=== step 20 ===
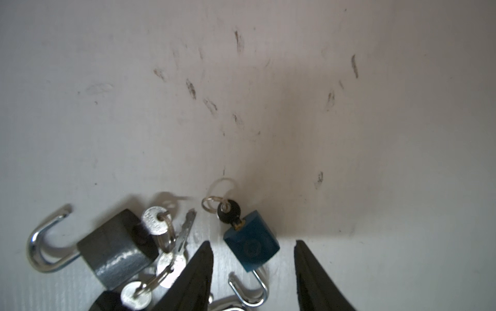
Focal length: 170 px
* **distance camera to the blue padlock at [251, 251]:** 10.0 centimeters
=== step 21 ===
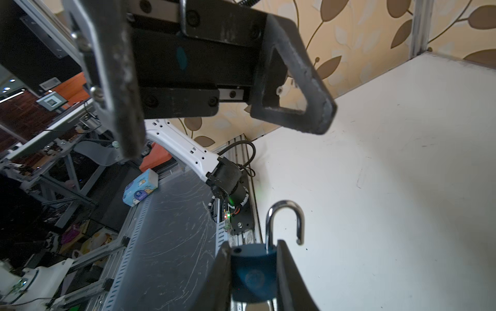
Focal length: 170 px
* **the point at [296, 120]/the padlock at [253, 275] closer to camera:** The padlock at [253, 275]
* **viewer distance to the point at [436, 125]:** 42.5 centimeters
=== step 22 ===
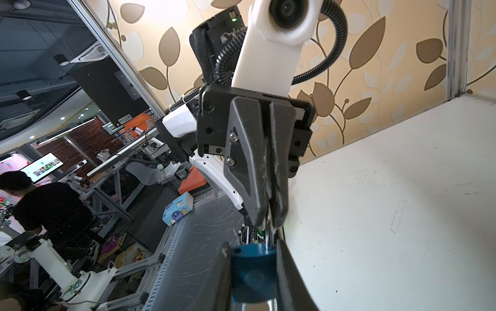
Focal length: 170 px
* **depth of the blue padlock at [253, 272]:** 7.4 centimeters
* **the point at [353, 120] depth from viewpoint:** 71.5 centimeters
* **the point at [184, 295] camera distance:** 53.0 centimeters
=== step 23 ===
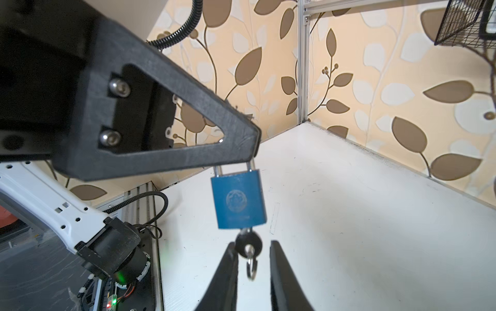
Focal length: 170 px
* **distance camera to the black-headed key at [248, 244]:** 8.4 centimeters
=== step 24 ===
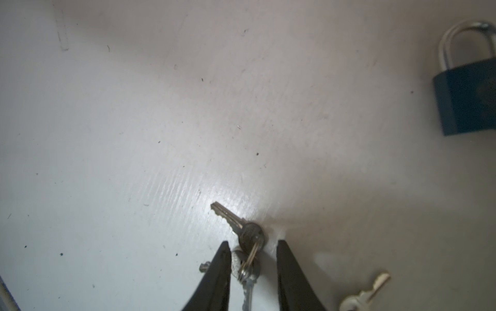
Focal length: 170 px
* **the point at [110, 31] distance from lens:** 14.5 centimeters
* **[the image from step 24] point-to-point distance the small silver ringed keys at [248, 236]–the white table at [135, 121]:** 11.7 centimeters
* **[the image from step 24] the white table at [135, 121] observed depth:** 13.4 centimeters
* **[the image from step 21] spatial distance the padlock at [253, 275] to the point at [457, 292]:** 37.2 centimeters
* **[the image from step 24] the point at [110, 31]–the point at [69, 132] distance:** 9.4 centimeters
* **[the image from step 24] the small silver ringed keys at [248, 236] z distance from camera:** 10.3 centimeters
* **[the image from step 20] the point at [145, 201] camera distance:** 10.3 centimeters
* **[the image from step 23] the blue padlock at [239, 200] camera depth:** 8.3 centimeters
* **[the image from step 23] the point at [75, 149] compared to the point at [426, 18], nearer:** The point at [75, 149]
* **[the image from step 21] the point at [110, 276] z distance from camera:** 56.5 centimeters
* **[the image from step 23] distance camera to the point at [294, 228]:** 43.0 centimeters
